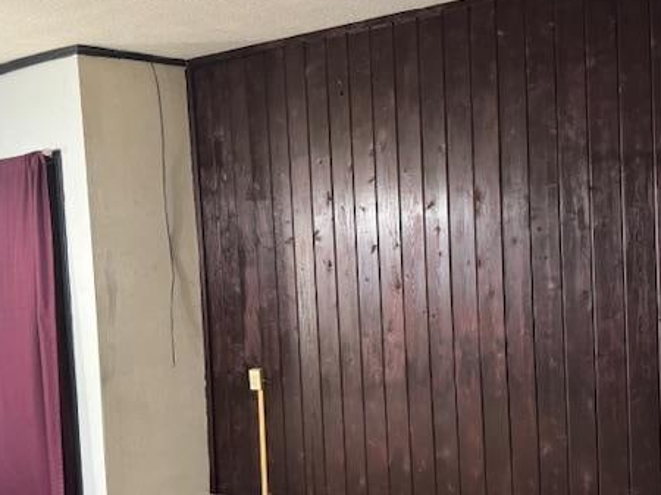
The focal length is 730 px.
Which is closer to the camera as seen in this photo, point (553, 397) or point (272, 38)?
point (553, 397)

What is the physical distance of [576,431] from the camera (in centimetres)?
298

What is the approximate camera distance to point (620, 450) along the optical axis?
290 centimetres

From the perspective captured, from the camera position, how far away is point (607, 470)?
2.92 m

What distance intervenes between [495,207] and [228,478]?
203 centimetres

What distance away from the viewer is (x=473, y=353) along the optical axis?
125 inches

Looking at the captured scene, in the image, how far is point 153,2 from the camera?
284 cm

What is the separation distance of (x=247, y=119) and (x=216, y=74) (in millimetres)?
319

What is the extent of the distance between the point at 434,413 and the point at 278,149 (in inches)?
58.2

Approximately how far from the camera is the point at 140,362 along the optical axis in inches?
138

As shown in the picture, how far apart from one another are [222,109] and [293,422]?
164 centimetres

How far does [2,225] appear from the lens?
136 inches

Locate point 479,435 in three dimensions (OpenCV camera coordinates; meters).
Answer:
(0.66, 0.83, 3.18)

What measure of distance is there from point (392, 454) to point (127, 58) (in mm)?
2274

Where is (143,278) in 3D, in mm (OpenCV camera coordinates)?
(-914, 151, 3552)

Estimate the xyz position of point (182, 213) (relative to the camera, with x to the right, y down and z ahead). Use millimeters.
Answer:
(-772, -175, 3825)

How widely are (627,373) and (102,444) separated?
2297 millimetres

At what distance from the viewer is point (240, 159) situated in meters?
3.75

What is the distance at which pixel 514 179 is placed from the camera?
10.1 feet
